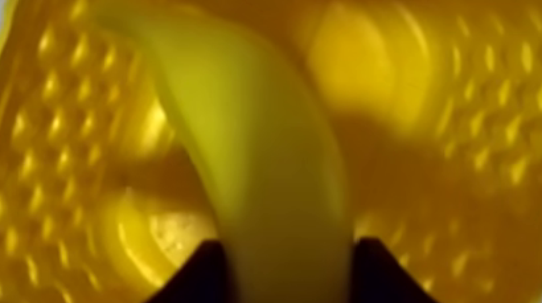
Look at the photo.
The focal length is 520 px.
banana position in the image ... (246,148)
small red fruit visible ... No
